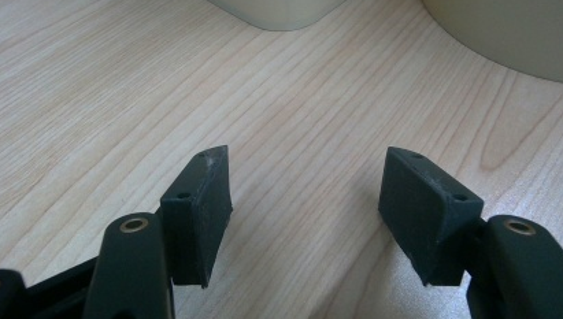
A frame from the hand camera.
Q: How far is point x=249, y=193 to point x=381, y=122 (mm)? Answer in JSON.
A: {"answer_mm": 62}
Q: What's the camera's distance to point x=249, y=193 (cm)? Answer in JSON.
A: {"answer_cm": 11.3}
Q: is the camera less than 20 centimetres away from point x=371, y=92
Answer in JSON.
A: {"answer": true}
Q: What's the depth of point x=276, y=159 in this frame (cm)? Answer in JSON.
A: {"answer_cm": 11.8}
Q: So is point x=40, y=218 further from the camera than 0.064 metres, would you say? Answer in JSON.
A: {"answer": true}
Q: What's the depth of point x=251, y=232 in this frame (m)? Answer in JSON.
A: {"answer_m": 0.106}
